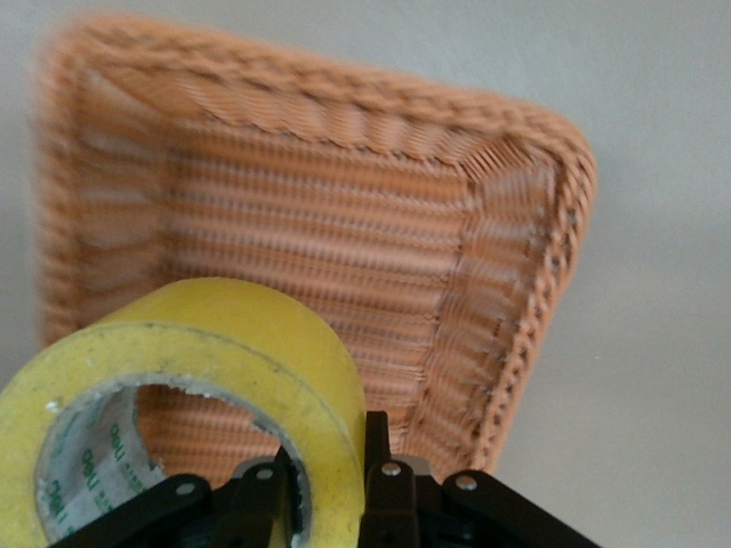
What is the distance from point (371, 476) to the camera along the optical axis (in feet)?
0.378

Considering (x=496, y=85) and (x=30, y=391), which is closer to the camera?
(x=30, y=391)

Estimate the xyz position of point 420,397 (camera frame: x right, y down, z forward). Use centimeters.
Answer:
(3.4, 7.9, 28.6)

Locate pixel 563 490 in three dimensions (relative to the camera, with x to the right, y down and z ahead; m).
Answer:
(0.145, 0.159, 0.325)

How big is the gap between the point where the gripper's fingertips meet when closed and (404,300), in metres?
0.118

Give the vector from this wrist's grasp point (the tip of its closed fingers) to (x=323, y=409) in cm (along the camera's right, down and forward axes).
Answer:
(-0.1, -2.6, -5.1)

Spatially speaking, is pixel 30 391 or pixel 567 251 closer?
pixel 30 391

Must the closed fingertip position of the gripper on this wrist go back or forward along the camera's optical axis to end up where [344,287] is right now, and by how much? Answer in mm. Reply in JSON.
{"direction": "forward", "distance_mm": 100}

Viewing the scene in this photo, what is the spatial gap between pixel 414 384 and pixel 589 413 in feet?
0.419

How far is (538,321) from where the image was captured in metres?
0.212

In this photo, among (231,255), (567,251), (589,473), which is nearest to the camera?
(567,251)

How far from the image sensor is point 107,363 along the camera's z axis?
10.6 cm

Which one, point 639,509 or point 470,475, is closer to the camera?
point 470,475

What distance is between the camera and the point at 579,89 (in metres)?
0.236

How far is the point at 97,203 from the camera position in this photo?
0.214m

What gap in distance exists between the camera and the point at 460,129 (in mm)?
203

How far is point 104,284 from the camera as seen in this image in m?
0.229

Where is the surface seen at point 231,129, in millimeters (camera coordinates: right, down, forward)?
(-72, -77, 232)

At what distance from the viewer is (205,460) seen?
0.296 metres

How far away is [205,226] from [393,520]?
20.1cm

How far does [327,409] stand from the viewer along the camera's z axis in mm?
113

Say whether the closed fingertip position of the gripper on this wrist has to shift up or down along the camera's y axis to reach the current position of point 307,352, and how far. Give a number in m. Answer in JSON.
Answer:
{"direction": "up", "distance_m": 0.039}

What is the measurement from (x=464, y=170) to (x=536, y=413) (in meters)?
0.175

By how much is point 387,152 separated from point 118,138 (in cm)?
13.4

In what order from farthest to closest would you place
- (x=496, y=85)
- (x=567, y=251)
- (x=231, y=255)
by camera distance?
(x=231, y=255) > (x=496, y=85) > (x=567, y=251)

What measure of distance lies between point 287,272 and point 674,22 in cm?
24.6

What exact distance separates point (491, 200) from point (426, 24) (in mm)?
96
